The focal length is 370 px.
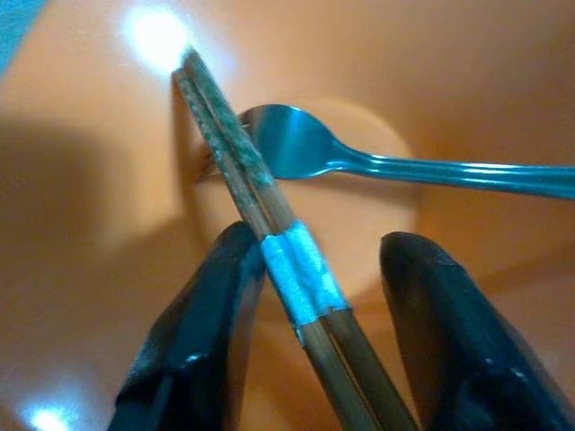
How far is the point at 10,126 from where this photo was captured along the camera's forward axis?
10.4 cm

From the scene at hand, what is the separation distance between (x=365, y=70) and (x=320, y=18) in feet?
0.09

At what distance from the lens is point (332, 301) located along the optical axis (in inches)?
3.39

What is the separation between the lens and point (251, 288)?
0.09 meters

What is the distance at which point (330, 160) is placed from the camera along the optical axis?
0.15m

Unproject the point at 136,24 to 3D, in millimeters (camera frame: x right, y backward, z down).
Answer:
(-56, -128, -67)

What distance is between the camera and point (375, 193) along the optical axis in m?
0.16

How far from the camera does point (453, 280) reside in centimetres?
7.2

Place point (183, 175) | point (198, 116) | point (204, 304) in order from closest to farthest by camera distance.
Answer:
point (204, 304) → point (198, 116) → point (183, 175)

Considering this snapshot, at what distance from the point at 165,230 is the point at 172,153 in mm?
30

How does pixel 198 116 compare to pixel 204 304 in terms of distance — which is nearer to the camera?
pixel 204 304

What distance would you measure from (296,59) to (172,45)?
50 millimetres

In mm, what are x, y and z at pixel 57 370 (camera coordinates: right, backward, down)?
(-58, -88, 38)

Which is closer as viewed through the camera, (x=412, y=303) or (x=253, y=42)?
(x=412, y=303)

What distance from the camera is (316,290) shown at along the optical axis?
0.09 meters

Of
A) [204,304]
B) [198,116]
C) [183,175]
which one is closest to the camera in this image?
[204,304]

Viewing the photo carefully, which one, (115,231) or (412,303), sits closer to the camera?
(412,303)

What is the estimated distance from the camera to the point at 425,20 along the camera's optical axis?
0.456 ft

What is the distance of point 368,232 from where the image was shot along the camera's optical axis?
0.15m

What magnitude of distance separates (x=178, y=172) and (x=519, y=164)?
127 mm

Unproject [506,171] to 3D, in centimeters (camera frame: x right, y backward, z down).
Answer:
(6.6, -11.4, -1.4)

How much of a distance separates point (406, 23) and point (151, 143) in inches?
4.25

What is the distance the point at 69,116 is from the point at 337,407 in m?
0.12
